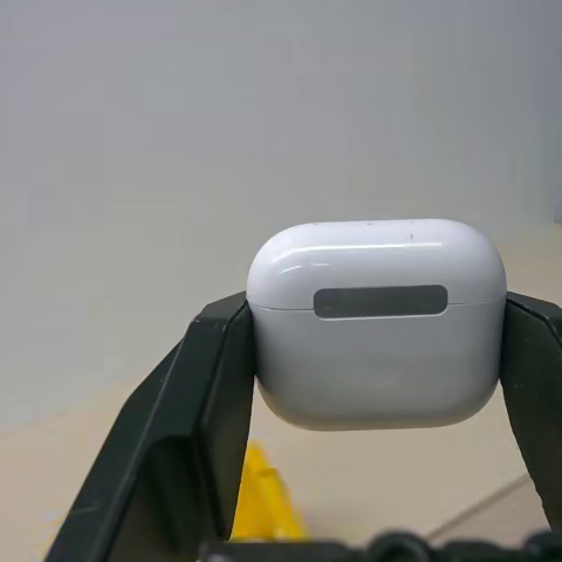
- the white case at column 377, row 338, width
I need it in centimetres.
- 4.7cm wide.
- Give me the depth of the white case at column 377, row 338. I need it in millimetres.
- 85mm from the camera.
